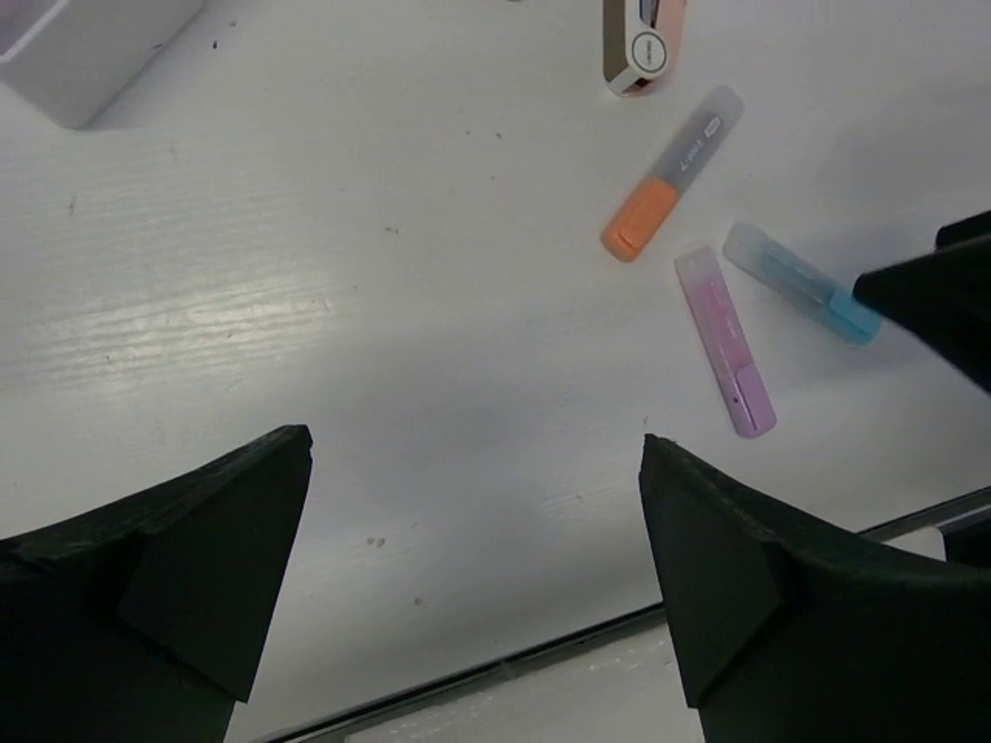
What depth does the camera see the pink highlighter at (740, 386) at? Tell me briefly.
360 mm.
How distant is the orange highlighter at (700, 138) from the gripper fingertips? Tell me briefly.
Something like 271 mm.
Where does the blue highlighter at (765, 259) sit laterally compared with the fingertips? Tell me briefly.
Approximately 165 mm right.
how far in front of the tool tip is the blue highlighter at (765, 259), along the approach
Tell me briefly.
202 mm or so.
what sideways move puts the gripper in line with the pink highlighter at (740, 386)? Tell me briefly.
151 mm right, roughly.
